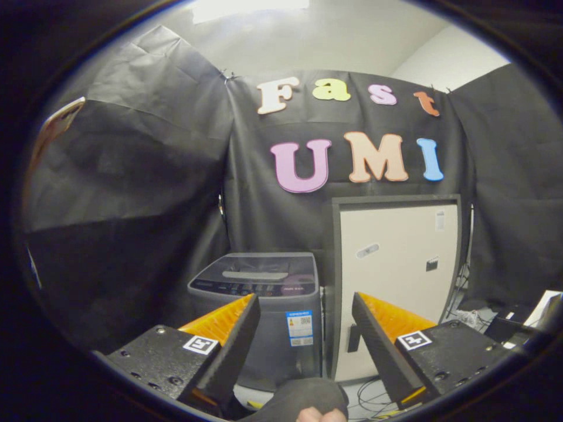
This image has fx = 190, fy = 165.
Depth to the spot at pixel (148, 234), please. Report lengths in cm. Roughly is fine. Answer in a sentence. The depth is 44cm.
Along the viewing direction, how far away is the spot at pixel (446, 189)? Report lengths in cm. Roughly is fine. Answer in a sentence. It's roughly 61cm from the lens.
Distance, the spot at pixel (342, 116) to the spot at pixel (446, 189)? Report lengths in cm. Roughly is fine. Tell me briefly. Looks like 58cm.
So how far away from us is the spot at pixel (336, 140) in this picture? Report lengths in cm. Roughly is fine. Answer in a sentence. I'd say 67cm.
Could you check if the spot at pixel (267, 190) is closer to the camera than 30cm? no
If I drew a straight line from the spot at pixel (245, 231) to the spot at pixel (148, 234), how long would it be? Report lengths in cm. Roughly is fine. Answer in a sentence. They're about 36cm apart.
